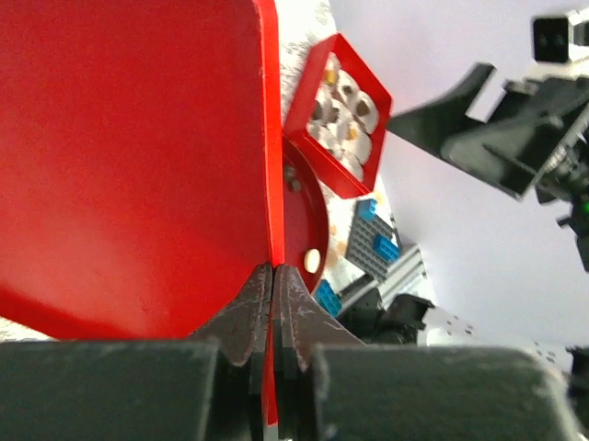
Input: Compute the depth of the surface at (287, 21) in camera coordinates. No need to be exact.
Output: 74 cm.
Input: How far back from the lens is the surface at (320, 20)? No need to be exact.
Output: 81 cm.
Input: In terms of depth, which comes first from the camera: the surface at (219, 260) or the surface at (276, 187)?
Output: The surface at (276, 187).
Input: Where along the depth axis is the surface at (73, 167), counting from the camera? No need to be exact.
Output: 15 cm.
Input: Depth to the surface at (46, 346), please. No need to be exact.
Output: 3 cm.
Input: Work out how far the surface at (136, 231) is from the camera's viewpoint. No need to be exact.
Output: 16 cm.
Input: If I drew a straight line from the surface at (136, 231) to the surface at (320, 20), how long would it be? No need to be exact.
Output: 78 cm.
